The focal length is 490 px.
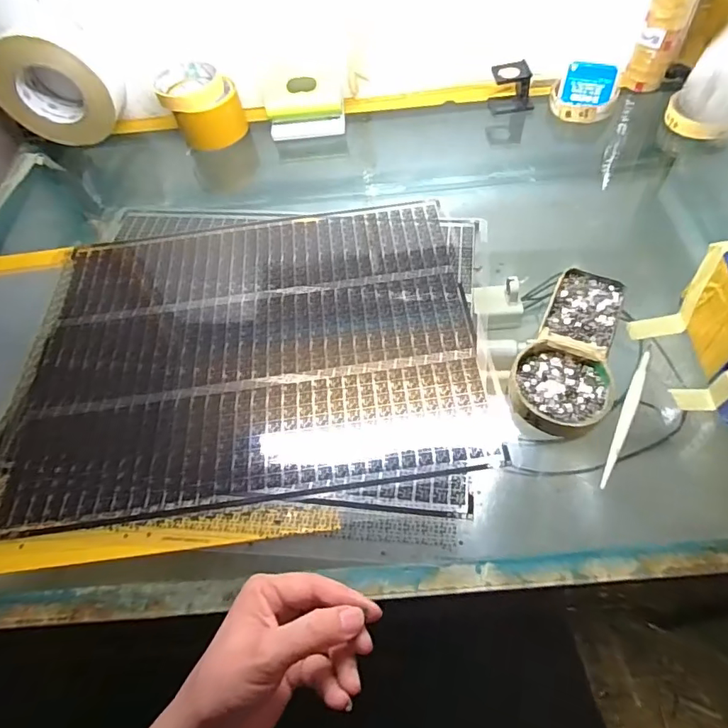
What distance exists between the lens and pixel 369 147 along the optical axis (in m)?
0.773

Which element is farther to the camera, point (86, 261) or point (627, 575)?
point (86, 261)

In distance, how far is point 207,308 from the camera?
1.706 ft

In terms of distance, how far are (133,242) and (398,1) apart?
0.482m

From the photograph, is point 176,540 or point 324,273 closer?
point 176,540

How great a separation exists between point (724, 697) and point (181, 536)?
1201mm

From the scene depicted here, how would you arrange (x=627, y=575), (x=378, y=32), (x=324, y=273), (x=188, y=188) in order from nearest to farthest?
(x=627, y=575) < (x=324, y=273) < (x=378, y=32) < (x=188, y=188)

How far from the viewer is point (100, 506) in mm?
426

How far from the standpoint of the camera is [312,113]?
656 mm

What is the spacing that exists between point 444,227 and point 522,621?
1.586 feet

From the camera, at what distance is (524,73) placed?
614 mm

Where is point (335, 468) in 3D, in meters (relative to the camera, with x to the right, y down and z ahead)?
(-0.022, 0.084, 0.408)

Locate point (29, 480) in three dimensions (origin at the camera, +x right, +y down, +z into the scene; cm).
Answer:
(-28.4, 9.8, 44.2)

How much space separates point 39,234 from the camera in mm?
789

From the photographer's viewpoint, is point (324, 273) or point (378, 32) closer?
point (324, 273)

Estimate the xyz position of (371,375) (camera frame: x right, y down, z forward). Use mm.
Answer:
(8, 10, 454)

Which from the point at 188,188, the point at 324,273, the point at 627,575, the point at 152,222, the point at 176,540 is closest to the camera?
the point at 627,575

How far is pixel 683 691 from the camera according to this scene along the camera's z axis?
1021 millimetres

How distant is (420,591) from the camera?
363 millimetres

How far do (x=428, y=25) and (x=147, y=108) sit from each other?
421mm

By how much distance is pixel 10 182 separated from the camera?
69.6cm

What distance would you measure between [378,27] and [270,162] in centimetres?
24.0

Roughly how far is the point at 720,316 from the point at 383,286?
0.299 m
